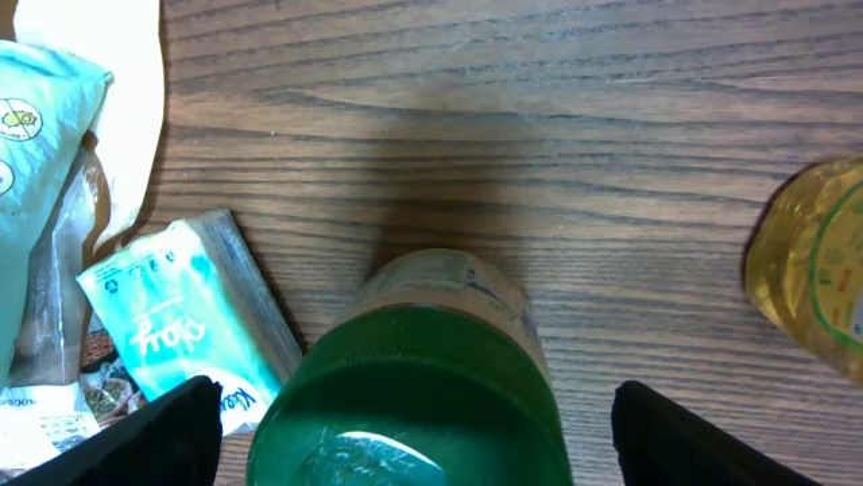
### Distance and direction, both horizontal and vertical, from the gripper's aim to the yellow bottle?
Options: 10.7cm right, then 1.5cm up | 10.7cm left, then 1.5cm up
10.7cm right, then 1.5cm up

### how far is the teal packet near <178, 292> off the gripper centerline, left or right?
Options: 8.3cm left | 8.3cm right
8.3cm left

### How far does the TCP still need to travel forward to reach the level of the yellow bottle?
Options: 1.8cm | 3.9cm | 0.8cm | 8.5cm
3.9cm

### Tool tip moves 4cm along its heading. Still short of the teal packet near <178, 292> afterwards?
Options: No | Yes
Yes

